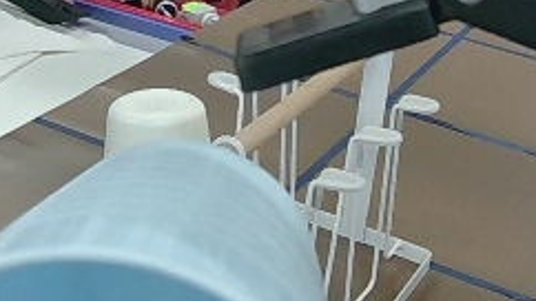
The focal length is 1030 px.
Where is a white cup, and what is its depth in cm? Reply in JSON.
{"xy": [145, 116], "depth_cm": 59.3}
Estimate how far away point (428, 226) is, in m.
0.828
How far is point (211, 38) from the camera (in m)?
1.120
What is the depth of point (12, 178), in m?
0.818
